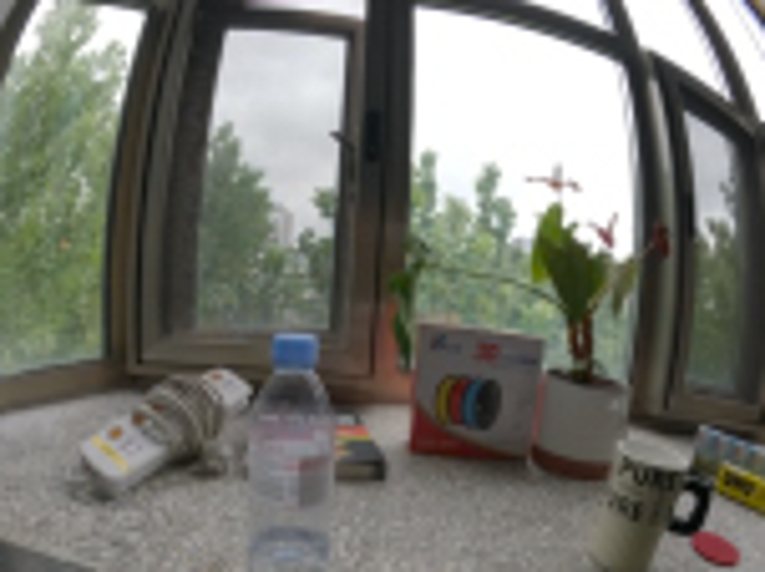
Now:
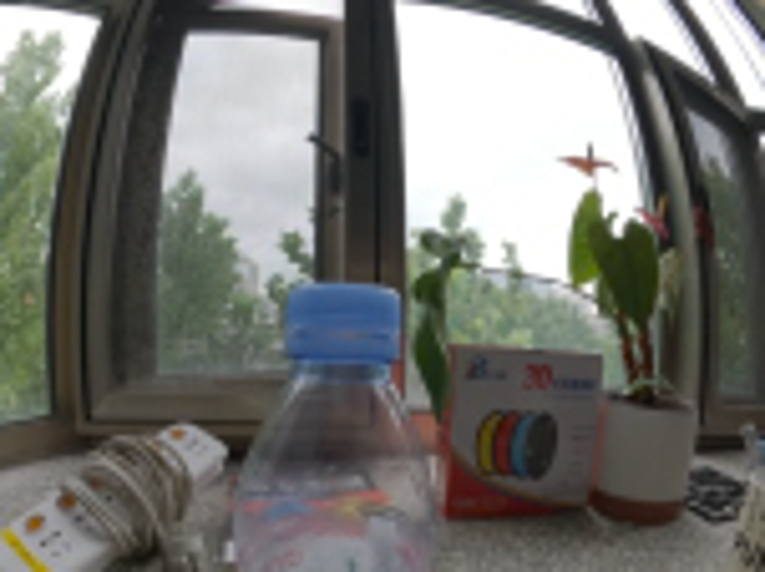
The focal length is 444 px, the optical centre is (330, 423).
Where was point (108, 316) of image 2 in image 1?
[159, 279]
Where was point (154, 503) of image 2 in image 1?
[200, 423]
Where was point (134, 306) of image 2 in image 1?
[180, 271]
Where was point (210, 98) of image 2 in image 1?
[248, 97]
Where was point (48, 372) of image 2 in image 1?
[104, 322]
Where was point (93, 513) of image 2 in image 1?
[157, 427]
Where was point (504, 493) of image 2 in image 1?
[456, 438]
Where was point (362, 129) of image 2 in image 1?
[374, 136]
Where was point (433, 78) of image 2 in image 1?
[444, 85]
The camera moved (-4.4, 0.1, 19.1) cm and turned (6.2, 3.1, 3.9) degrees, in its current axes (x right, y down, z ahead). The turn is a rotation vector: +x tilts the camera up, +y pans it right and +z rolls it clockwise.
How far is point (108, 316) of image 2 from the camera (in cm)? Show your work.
In image 1: (159, 279)
Lens distortion: too large to triangulate
Depth by eye ≈ 74.8 cm
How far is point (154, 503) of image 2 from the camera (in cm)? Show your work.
In image 1: (200, 423)
Lens distortion: too large to triangulate
Depth by eye ≈ 38.8 cm
